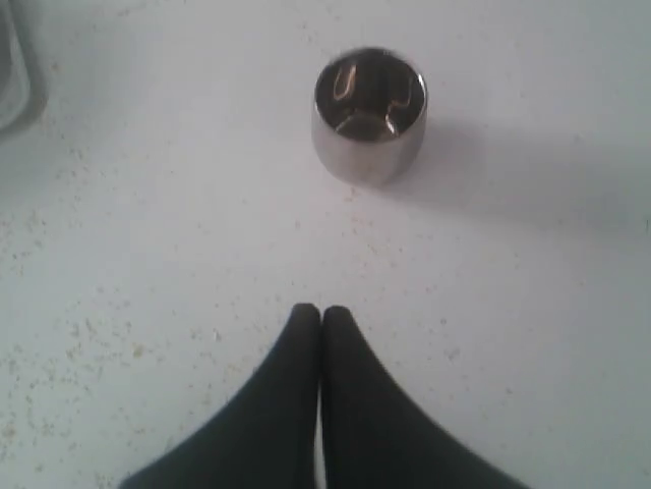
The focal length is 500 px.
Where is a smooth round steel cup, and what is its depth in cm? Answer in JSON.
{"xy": [369, 117], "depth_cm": 35.0}
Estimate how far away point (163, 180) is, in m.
0.372
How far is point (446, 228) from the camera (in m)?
0.346
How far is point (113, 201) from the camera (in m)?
0.368
